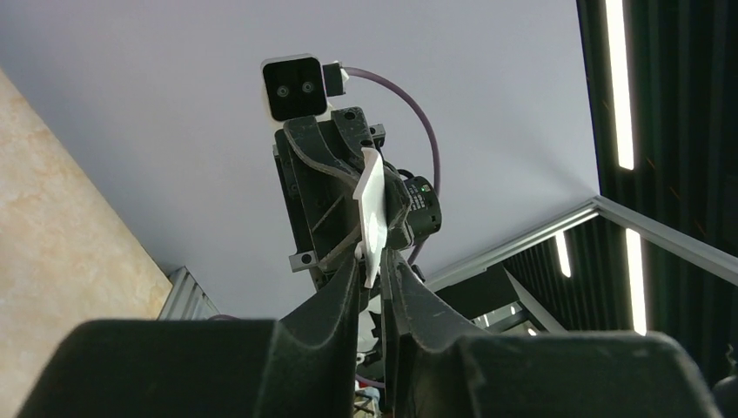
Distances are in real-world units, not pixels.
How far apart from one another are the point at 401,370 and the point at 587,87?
910mm

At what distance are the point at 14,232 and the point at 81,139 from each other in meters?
0.25

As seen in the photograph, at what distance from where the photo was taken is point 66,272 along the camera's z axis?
483 mm

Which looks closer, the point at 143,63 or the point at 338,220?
the point at 338,220

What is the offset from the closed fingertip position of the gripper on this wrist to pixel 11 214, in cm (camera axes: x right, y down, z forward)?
(-43.3, -1.3, 29.4)

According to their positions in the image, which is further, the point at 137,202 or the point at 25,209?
the point at 137,202

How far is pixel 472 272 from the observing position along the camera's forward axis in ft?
3.06

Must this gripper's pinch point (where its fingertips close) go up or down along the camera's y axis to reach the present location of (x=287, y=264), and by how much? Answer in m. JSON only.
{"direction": "down", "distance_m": 0.101}

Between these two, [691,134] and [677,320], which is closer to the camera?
[691,134]

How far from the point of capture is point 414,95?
0.73 m

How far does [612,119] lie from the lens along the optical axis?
2.24 m

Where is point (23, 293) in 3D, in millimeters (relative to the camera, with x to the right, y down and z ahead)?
(-392, 94, 415)

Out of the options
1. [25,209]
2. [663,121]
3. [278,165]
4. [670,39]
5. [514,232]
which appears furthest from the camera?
[663,121]

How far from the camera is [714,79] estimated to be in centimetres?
158.6

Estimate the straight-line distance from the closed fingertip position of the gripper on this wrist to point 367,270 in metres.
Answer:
0.009

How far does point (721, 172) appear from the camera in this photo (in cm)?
172.6

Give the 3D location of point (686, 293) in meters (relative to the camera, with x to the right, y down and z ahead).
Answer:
(1.959, 0.529, 2.340)

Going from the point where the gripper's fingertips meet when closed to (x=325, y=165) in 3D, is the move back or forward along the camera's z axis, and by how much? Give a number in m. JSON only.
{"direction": "forward", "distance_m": 0.052}

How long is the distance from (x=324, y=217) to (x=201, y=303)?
0.67 m

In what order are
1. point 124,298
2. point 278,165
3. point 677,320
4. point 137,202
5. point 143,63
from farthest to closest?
point 677,320
point 137,202
point 143,63
point 124,298
point 278,165

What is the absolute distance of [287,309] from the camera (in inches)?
34.07

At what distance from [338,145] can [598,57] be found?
2.43 metres

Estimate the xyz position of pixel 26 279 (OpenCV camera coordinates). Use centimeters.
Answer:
(-39.9, 8.0, 42.5)

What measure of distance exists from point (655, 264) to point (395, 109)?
2.53m

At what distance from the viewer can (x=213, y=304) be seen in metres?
0.82

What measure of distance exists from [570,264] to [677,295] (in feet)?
3.54

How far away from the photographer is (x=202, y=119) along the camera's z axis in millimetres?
666
